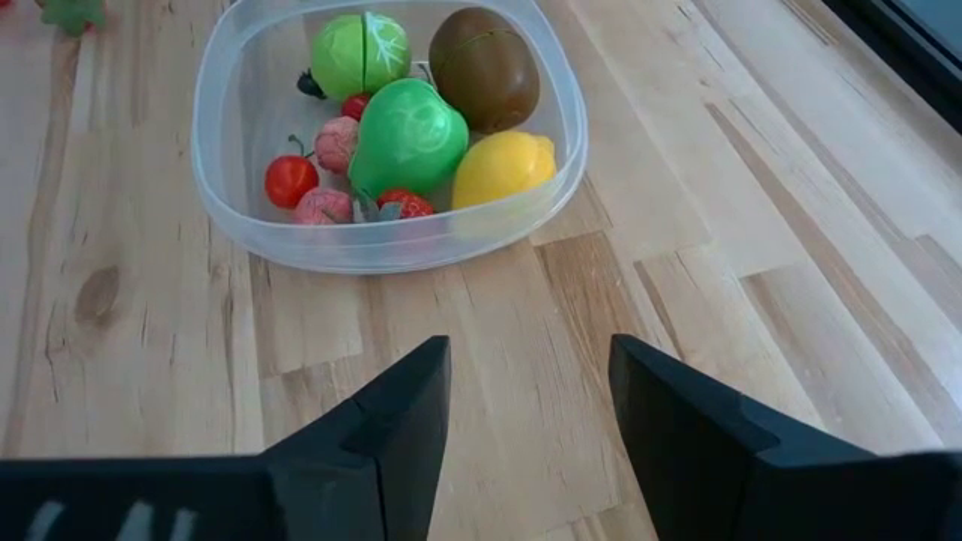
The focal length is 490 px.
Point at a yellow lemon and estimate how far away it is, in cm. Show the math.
Pixel: (505, 166)
Endpoints: (453, 180), (554, 148)
Size in the image = sqrt((554 - 453)^2 + (180 - 148)^2) = 106 px
Physical size: about 4.6 cm
Depth = focal length * physical size / size in the image = 490 * 4.6 / 106 = 21.3 cm
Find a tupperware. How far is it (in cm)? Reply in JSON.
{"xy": [251, 110], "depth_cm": 27.2}
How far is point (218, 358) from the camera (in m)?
0.205
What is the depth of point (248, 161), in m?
0.255
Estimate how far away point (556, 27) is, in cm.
32.3
